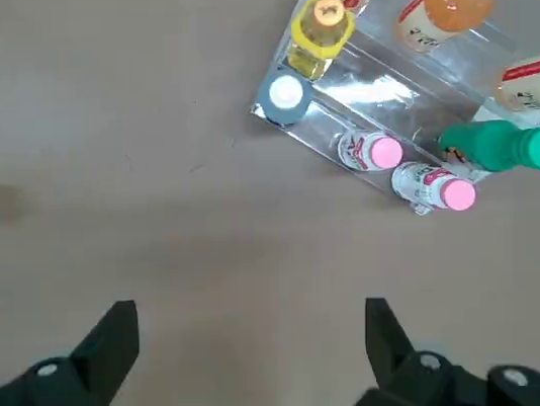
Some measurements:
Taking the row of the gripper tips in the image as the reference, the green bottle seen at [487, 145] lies above it.
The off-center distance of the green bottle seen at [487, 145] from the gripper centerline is 26cm to the right.
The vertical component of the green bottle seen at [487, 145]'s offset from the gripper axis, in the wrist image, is 4cm up.
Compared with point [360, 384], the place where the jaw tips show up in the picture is higher.
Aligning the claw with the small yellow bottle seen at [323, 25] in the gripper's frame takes 5cm to the right and 16cm up.
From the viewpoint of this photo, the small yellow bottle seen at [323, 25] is 37cm away.
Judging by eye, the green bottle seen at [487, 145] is 47cm from the camera.
